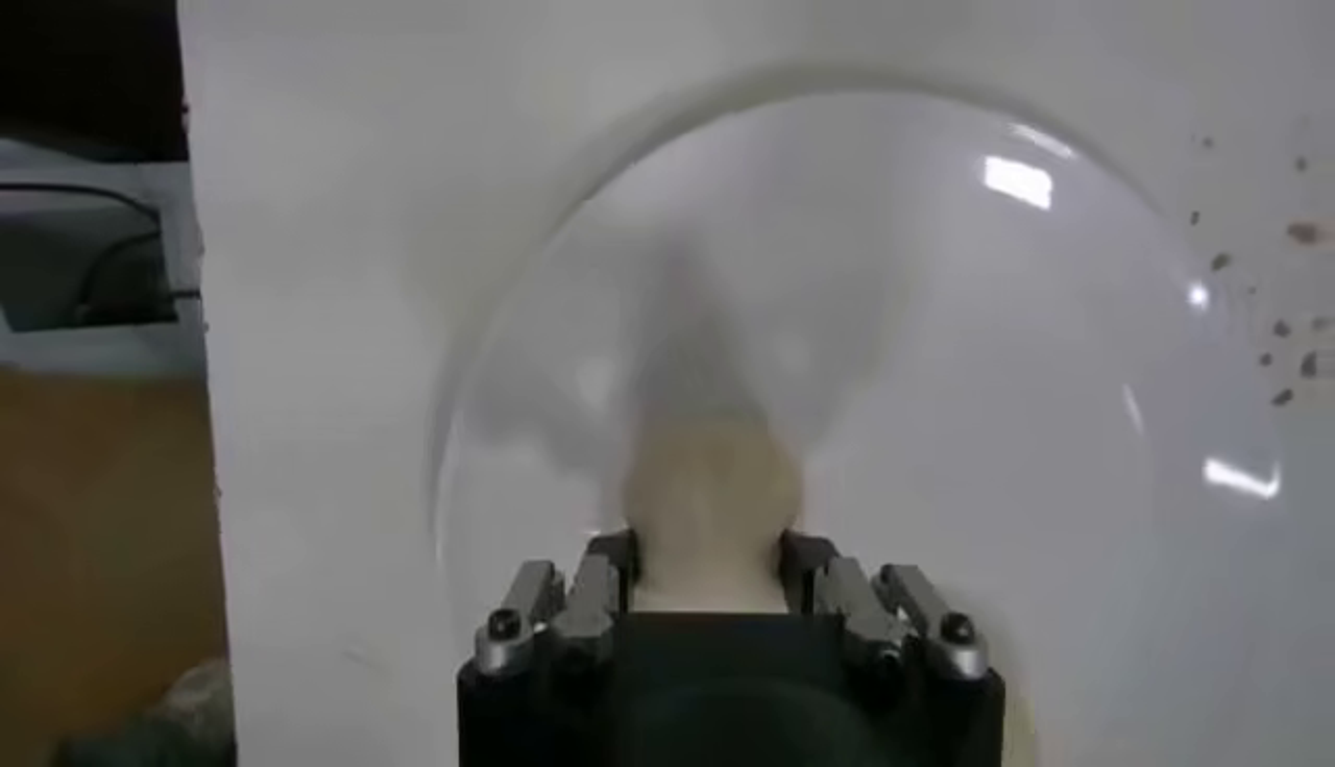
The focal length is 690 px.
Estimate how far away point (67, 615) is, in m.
0.954
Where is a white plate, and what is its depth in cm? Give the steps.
Location: (868, 267)
Endpoints: (489, 331), (1279, 487)
Size in pixels = √((1279 − 489)² + (487 − 331)²) = 805 px
Real size ≈ 30.2 cm
Depth = focal length × real size / size in pixels = 690 × 30.2 / 805 = 25.9 cm
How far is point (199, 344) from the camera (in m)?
0.747
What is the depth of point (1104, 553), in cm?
27.6
